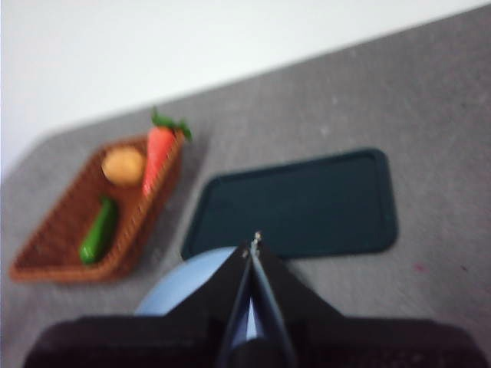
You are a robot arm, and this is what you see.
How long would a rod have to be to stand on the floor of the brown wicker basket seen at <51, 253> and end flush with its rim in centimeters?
5.6

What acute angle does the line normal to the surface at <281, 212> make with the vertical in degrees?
0

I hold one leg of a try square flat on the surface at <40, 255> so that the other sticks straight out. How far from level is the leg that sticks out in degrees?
10

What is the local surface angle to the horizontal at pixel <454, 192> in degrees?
0

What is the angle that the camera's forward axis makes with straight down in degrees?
50

